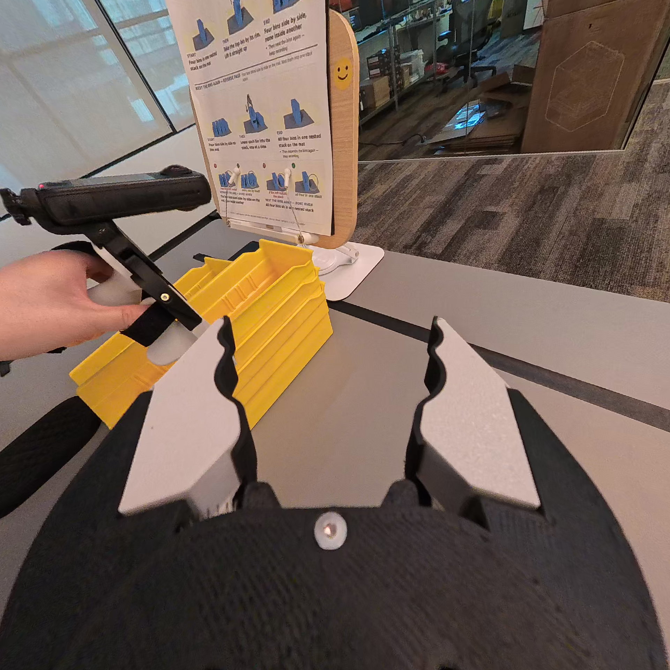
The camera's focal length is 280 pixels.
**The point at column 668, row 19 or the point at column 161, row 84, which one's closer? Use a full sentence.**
Between the point at column 161, row 84 and the point at column 668, row 19, the one more in the foreground is the point at column 668, row 19.

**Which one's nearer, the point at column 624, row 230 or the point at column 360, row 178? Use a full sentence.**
The nearer to the camera, of the point at column 624, row 230 and the point at column 360, row 178, is the point at column 624, row 230.

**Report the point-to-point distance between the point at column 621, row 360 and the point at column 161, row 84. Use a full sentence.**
The point at column 621, row 360 and the point at column 161, row 84 sit about 11.8 feet from each other.

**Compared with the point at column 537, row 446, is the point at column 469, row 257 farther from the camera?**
Yes

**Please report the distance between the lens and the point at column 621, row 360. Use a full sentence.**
The point at column 621, row 360 lies at roughly 1.0 feet from the camera.

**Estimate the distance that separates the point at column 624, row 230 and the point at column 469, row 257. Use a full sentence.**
A string stretched from the point at column 624, row 230 to the point at column 469, row 257 would measure 2.3 feet.

